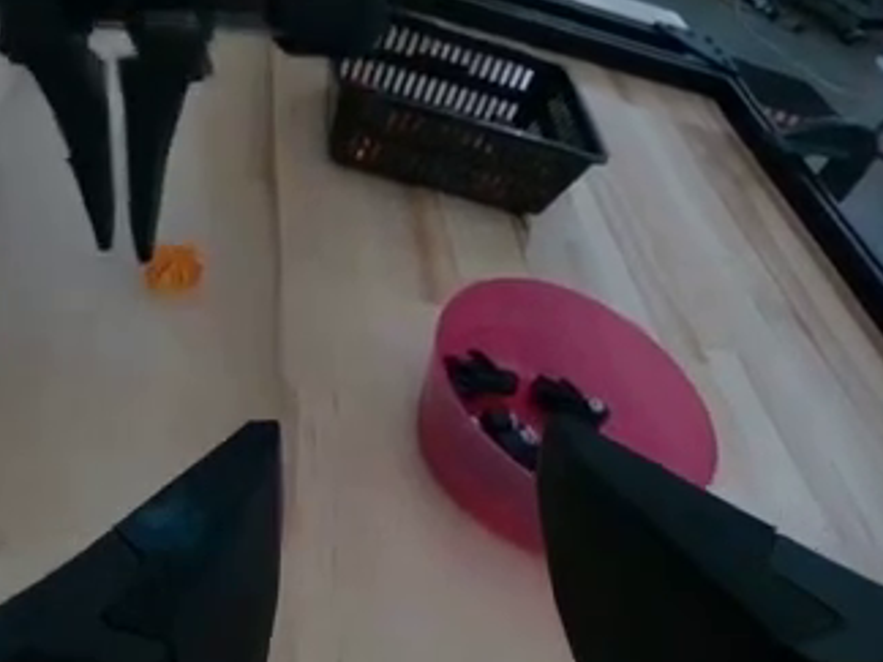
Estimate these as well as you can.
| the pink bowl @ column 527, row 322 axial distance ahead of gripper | 26.8 centimetres |
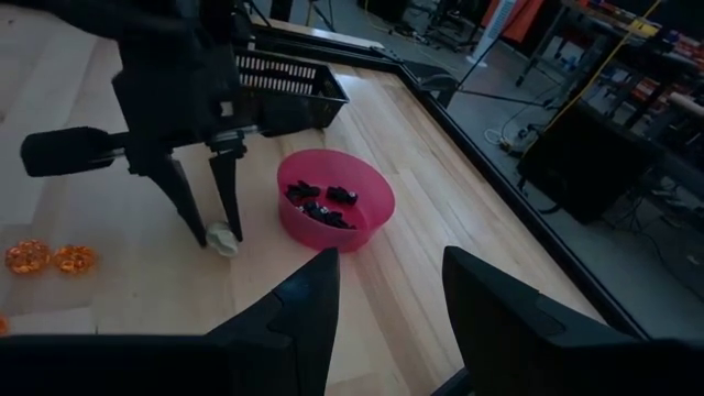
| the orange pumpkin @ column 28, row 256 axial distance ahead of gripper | 12.3 centimetres |
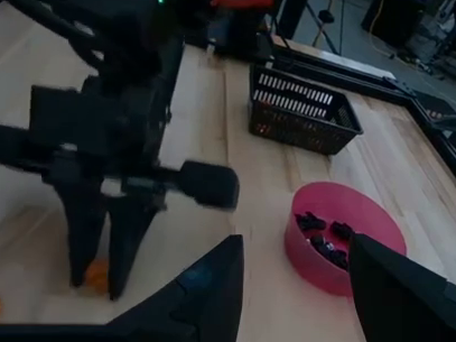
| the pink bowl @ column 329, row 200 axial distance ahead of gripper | 26.7 centimetres |
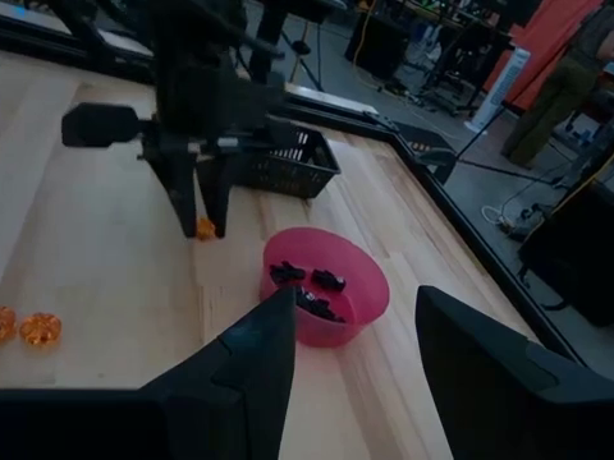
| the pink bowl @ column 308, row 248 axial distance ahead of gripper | 28.6 centimetres |
